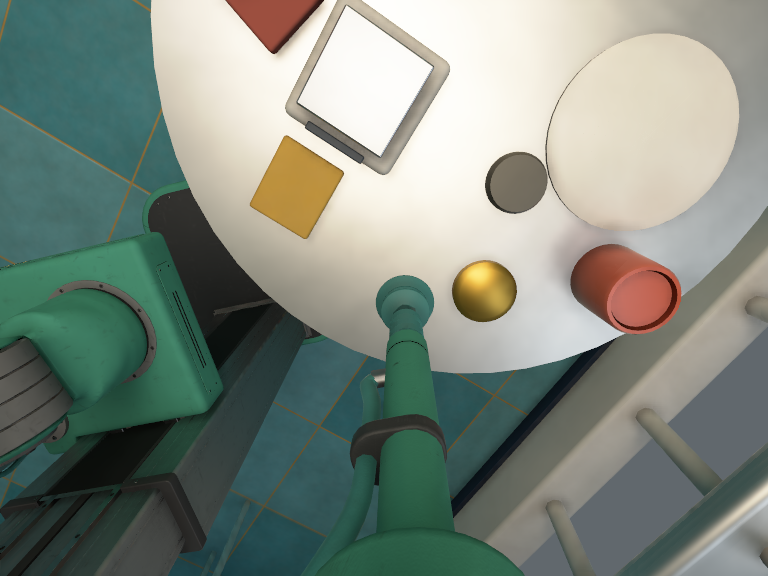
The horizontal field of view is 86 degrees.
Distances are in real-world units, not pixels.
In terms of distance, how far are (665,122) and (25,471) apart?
2.509m

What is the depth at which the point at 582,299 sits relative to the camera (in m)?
0.619

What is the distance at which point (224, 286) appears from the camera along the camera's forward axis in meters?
1.197

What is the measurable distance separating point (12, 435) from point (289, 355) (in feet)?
2.096

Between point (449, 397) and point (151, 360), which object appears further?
point (449, 397)

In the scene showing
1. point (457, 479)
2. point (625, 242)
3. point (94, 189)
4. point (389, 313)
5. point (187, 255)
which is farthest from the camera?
point (457, 479)

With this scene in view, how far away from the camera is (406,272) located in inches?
25.70

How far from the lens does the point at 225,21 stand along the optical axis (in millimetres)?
550

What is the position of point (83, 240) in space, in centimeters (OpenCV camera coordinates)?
(-105.6, -16.7, 143.8)

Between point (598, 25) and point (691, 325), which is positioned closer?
point (598, 25)

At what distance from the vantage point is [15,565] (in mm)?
458

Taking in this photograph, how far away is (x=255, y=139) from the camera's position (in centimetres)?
59.6

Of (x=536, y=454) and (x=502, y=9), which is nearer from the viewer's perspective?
(x=502, y=9)

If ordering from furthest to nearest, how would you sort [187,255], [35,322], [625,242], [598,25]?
[187,255]
[625,242]
[598,25]
[35,322]

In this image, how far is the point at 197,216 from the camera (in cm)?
113.4

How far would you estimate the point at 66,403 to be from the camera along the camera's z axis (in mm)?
478

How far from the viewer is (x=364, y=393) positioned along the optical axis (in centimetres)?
14.8

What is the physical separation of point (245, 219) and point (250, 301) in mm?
621

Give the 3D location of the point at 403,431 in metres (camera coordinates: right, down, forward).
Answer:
(0.005, 0.040, 0.114)

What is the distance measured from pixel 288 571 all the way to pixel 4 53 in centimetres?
227.0

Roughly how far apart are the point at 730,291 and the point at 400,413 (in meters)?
1.402

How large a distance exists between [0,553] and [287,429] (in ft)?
4.009

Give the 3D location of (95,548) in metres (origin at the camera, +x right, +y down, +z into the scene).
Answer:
(-0.321, 0.290, 0.455)
